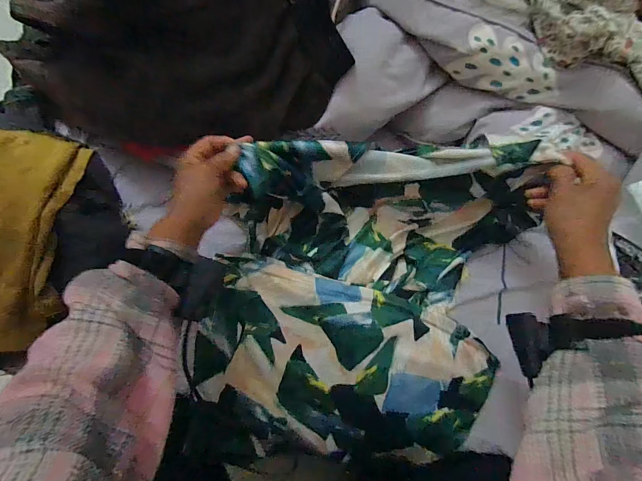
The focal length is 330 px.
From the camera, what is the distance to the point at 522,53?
0.452m

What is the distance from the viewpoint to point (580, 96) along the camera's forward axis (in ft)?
1.541

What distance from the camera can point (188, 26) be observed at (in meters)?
0.422

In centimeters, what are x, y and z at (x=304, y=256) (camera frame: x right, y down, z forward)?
(-2.7, 2.6, 51.5)

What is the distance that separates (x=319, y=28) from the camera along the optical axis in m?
0.453

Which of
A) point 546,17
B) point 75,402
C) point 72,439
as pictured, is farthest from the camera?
point 546,17

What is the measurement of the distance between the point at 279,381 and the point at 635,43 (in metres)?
0.685

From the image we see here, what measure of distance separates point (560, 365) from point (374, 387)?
23.7 centimetres

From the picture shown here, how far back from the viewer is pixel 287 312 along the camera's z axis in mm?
483

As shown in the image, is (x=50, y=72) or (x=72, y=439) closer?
(x=72, y=439)

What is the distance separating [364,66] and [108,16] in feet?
1.094

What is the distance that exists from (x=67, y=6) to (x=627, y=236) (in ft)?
2.738

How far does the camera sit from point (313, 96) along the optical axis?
473mm

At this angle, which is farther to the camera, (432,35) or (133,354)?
(432,35)

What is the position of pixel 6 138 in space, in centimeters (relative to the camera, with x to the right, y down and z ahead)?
(-44.2, -14.2, 45.3)

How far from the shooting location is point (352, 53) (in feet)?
1.568

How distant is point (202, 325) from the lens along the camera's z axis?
475 millimetres

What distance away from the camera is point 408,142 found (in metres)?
0.552

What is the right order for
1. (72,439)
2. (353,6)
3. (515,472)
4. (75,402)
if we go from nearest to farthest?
(72,439)
(75,402)
(515,472)
(353,6)

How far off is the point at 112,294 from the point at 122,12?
1.145 ft

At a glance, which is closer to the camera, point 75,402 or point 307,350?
point 75,402

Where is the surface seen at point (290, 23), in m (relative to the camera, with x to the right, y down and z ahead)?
(-0.041, -0.289, 0.441)

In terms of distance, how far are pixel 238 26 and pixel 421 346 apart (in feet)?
1.664
